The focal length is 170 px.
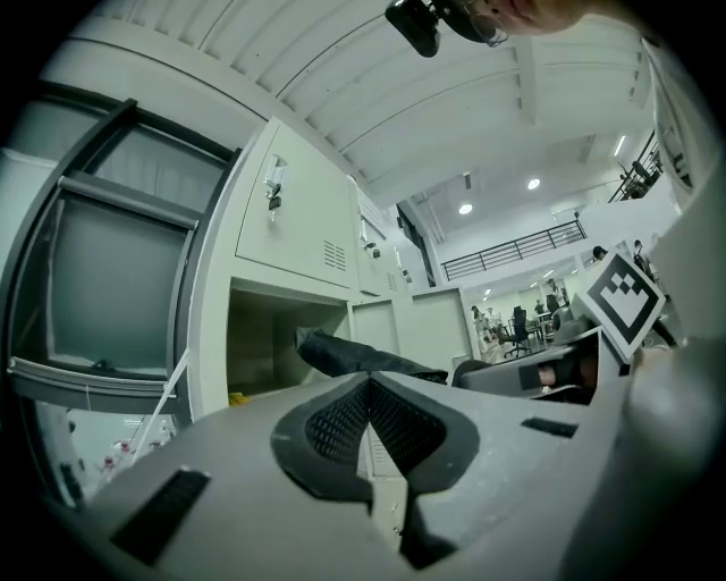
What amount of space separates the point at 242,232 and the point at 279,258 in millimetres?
72

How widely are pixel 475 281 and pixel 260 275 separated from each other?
6.592 meters

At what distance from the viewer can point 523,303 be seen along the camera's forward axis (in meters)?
4.983

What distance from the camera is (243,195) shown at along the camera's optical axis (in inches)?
8.81

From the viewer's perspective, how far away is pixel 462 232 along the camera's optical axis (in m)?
5.643

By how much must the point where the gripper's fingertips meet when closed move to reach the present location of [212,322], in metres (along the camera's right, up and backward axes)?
(-0.183, 0.015, -0.049)

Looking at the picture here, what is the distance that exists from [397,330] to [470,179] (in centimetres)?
541.4

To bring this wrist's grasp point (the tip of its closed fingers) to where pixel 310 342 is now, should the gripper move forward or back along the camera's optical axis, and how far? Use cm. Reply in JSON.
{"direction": "forward", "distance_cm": 16.7}

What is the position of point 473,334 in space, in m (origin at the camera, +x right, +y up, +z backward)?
(0.219, -0.089, -0.303)

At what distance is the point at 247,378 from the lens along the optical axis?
1.578 ft

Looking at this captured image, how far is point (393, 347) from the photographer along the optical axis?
344 millimetres

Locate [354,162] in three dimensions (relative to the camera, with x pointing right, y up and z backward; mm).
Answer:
(-91, 1237, -1442)

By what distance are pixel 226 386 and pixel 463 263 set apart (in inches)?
263.57

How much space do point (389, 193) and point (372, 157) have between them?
39.2cm

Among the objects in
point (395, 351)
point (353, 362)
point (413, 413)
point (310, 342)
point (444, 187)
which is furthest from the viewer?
point (444, 187)

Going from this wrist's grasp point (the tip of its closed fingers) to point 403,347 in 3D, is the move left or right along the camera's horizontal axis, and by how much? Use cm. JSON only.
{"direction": "right", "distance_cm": 7.2}

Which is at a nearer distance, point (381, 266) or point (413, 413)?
point (413, 413)

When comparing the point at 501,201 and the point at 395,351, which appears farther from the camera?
the point at 501,201

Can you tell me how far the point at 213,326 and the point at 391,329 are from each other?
1.004 feet

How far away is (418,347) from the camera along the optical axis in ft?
1.087

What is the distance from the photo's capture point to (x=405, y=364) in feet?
0.616

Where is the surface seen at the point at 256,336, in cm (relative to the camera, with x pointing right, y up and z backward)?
(-38.7, -16.9, -55.1)

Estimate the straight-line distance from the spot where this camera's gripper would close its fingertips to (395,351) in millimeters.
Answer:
249

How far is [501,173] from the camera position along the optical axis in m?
3.565

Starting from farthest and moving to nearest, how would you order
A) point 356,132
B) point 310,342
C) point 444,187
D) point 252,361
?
point 444,187 > point 356,132 > point 252,361 > point 310,342

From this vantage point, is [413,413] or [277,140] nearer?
[413,413]

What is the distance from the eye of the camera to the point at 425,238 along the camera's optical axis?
568.5 cm
